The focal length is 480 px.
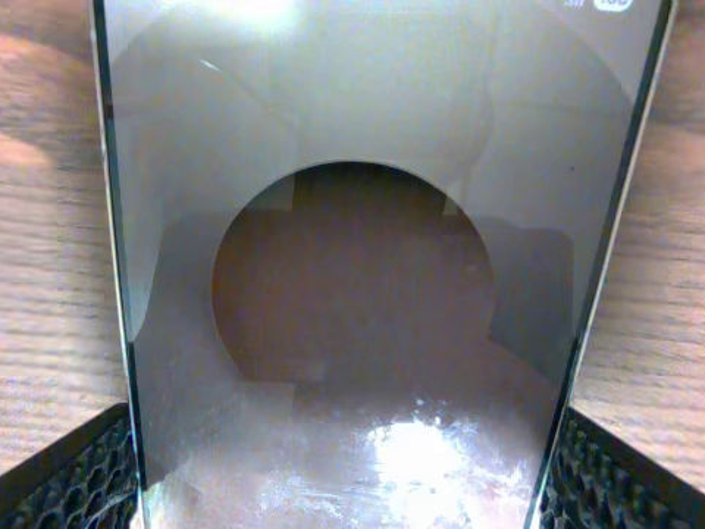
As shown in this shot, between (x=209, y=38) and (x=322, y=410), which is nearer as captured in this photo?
(x=209, y=38)

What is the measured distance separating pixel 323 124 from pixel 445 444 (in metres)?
0.062

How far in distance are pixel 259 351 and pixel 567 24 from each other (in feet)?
0.234

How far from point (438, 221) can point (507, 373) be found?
0.032 metres

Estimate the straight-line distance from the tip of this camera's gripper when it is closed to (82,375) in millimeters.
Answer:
55

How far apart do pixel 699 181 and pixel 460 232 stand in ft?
0.150

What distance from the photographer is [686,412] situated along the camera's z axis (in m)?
0.101

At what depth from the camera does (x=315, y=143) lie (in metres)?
0.073

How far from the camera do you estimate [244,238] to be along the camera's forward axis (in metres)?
0.077

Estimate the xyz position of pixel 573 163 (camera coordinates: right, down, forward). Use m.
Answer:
(0.035, -0.016, 0.077)

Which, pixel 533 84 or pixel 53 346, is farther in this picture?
pixel 53 346

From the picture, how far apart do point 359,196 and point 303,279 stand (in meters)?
0.017

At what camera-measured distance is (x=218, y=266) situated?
0.079 meters

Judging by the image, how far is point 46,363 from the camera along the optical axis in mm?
98

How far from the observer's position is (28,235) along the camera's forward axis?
0.088 m

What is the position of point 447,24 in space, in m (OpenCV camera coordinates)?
(0.014, -0.035, 0.069)

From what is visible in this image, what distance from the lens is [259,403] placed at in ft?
0.286

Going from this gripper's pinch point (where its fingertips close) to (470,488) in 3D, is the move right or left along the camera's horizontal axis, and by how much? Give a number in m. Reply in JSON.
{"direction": "right", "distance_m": 0.026}

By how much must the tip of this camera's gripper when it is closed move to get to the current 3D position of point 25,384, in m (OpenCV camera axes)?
(-0.067, -0.008, 0.004)

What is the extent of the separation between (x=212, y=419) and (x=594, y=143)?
0.267 feet

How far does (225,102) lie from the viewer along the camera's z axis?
0.070 meters

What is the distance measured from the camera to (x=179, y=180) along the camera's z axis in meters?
0.074

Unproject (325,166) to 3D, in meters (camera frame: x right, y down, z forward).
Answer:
(-0.004, -0.015, 0.074)
